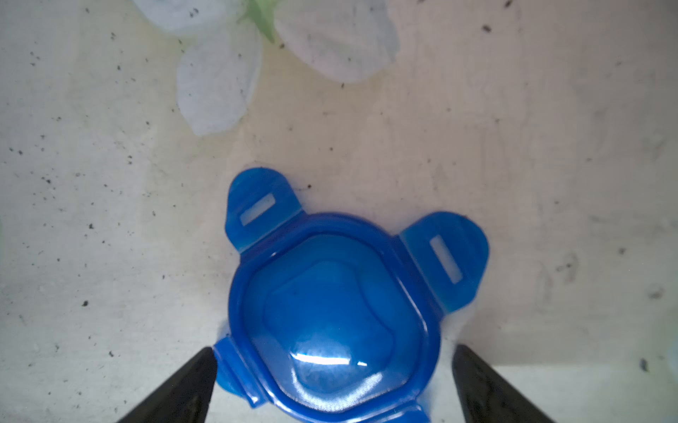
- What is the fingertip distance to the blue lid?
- Around 2.3 centimetres
